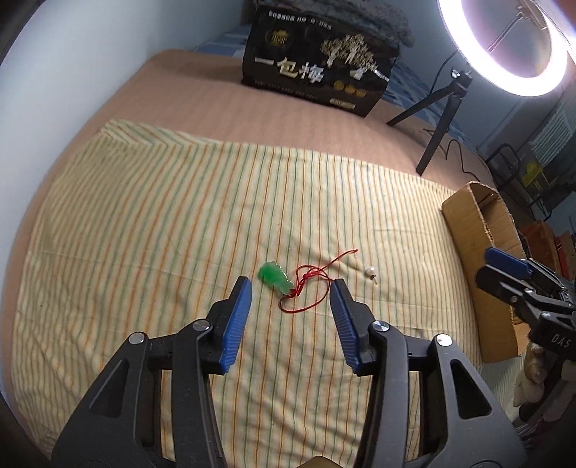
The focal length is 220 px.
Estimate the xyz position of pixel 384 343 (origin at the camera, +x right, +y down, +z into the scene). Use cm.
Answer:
(3.3, 4.0, 6.3)

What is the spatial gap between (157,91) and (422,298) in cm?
45.6

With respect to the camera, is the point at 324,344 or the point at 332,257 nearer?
the point at 324,344

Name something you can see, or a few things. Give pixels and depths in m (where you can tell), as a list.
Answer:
- small white pearl earring [369, 271]: 0.196 m
- yellow striped cloth [179, 223]: 0.173 m
- black tripod [442, 124]: 0.269 m
- black printed bag [316, 65]: 0.279 m
- green carved pendant [275, 277]: 0.172 m
- looped red cord [309, 284]

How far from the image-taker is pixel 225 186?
20.3cm

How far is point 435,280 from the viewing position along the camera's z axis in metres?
0.214

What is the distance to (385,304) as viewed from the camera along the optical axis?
18.7 centimetres

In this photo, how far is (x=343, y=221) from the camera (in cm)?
22.0

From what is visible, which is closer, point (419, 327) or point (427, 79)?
point (419, 327)

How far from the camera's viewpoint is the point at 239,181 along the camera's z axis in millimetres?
209

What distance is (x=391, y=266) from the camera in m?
0.208

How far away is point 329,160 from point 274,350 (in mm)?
214

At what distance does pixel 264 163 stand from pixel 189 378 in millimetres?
211

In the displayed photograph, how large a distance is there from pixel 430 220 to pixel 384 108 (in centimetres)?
30.0

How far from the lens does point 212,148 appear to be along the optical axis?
219mm

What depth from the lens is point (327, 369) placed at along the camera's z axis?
0.148m

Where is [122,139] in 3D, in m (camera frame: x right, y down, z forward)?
(-0.197, -0.104, 0.194)

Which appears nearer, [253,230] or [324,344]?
[324,344]
